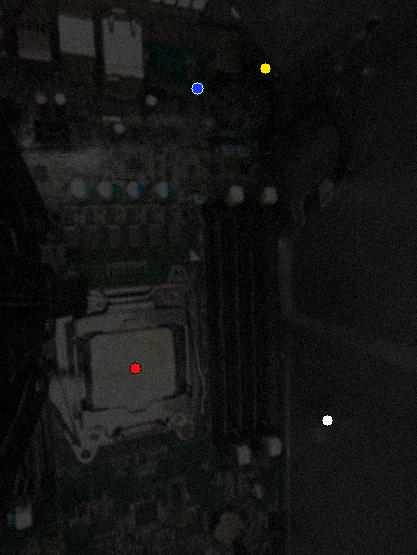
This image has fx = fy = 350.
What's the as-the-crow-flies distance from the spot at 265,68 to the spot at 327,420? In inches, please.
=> 7.9
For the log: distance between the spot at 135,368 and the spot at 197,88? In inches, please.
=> 6.2
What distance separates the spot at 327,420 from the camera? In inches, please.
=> 7.2
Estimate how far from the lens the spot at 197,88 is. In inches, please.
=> 7.4
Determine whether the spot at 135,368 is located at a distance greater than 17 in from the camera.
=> Nope
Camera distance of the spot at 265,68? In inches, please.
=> 7.9
